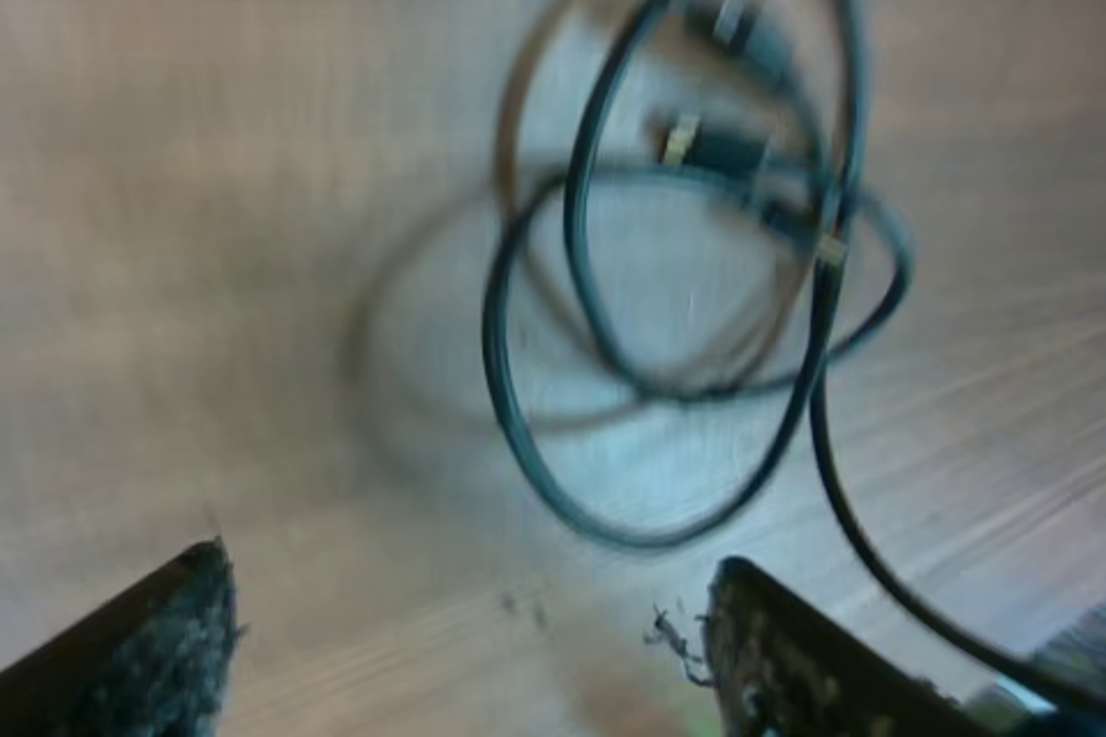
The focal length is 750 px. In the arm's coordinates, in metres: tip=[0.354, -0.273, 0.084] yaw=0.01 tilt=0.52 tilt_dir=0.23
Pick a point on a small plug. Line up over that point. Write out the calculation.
Small plug: pixel (728, 21)
Going straight down, the gripper lands at: (272, 342)
Error right in the picture ≈ 0.135 m
Error up in the picture ≈ 0.073 m
Picture right, in the arm's axes = (cos(yaw), sin(yaw)) = (cos(0.01), sin(0.01)) = (1.000, 0.010)
Picture up, in the arm's axes = (-sin(yaw), cos(yaw)) = (-0.010, 1.000)
Move = error right × picture right + error up × picture up = 0.135 × (1.000, 0.010) + 0.073 × (-0.010, 1.000) = (0.134, 0.074) m
Target = tip + move = (0.354, -0.273) + (0.134, 0.074) = (0.488, -0.199) m
Distance to move = √(0.134² + 0.074²) = 0.153 m
Lined up already (within 0.02 m)? 0.153 ≥ 0.02, so no
